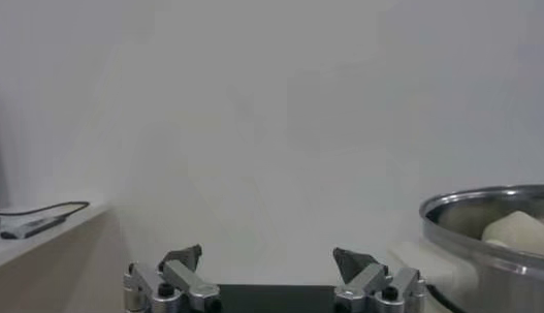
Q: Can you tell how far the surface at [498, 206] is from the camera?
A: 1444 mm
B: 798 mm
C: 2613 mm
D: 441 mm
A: D: 441 mm
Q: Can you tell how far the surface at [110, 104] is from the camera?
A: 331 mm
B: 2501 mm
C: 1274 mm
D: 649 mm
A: D: 649 mm
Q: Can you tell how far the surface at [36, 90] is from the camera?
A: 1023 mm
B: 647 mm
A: B: 647 mm
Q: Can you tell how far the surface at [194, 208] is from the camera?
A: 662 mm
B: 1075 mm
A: A: 662 mm
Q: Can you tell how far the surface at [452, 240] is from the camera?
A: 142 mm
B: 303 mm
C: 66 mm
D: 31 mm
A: B: 303 mm
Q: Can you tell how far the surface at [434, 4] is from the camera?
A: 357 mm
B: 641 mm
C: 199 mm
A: B: 641 mm
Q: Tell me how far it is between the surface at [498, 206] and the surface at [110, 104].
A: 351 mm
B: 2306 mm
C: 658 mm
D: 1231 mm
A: C: 658 mm
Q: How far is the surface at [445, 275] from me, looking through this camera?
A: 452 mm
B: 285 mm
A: B: 285 mm
